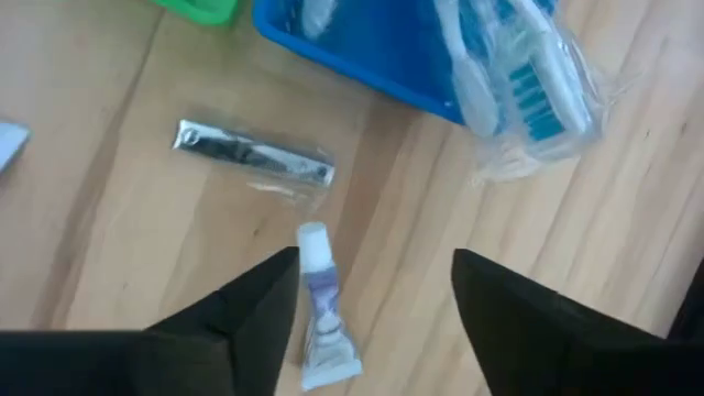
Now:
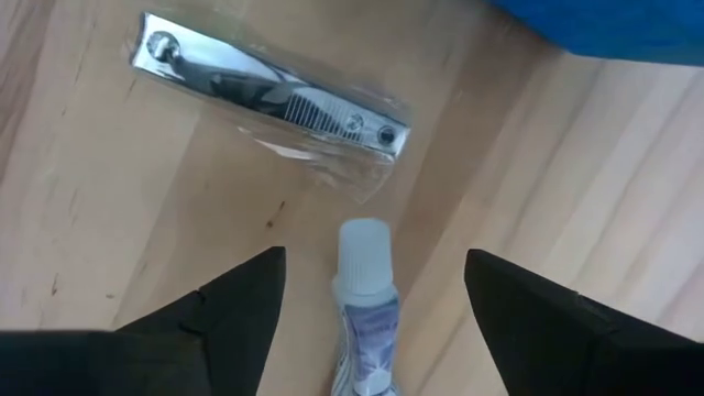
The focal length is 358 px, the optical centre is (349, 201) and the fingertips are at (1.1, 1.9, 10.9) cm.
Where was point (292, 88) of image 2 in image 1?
[264, 150]
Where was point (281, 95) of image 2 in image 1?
[257, 154]
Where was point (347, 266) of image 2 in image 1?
[302, 249]
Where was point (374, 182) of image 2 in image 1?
[317, 200]
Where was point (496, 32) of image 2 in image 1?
[383, 105]
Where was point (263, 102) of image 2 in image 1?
[247, 160]
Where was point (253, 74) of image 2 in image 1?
[241, 145]
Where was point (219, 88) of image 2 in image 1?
[222, 155]
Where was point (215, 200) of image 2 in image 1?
[221, 220]
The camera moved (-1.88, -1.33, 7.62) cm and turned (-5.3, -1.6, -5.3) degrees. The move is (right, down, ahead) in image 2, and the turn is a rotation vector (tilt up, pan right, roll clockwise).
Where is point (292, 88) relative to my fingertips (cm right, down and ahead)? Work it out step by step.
In image 1: (264, 150)
Lens distortion: small
With the camera's turn undone = (264, 150) rotated by (5.3, 1.6, 5.3) degrees = (280, 109)
Disparity in y = 109 − 88 = 21 px
Pixels from centre = 109 − 201 = -92 px
Depth = (focal length × move down − pixels from centre × move ahead) ÷ disparity = (358 × (-1.33) − (-92) × 7.62) ÷ 21 = (-476.14 − (-701.04)) ÷ 21 = 224.9 ÷ 21 = 10.7 cm
Right of the camera = (x − centre x) × depth ÷ focal length = (292 − 349) × 10.7 ÷ 358 = -1.7 cm
Down from the camera = (y − centre y) × depth ÷ focal length = (88 − 201) × 10.7 ÷ 358 = -3.4 cm
Offset = (right, down, depth) − fingertips = (-1.7, -3.4, 10.7) − (1.1, 1.9, 10.9) = (-2.8, -5.3, -0.2) cm
If I closed now, would that point be between the fingertips? no
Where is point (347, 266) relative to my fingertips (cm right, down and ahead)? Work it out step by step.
In image 1: (302, 249)
Lens distortion: small
With the camera's turn undone = (302, 249) rotated by (5.3, 1.6, 5.3) degrees = (310, 212)
Disparity in y = 212 − 266 = -54 px
Pixels from centre = 212 − 201 = 11 px
Depth = (focal length × move down − pixels from centre × move ahead) ÷ disparity = (358 × (-1.33) − 11 × 7.62) ÷ (-54) = (-476.14 − 83.82) ÷ (-54) = -559.96 ÷ (-54) = 10.4 cm
Right of the camera = (x − centre x) × depth ÷ focal length = (347 − 349) × 10.4 ÷ 358 = -0.1 cm
Down from the camera = (y − centre y) × depth ÷ focal length = (266 − 201) × 10.4 ÷ 358 = 1.9 cm
Offset = (right, down, depth) − fingertips = (-0.1, 1.9, 10.4) − (1.1, 1.9, 10.9) = (-1.2, 0.0, -0.5) cm
If I closed now, would that point be between the fingertips? yes
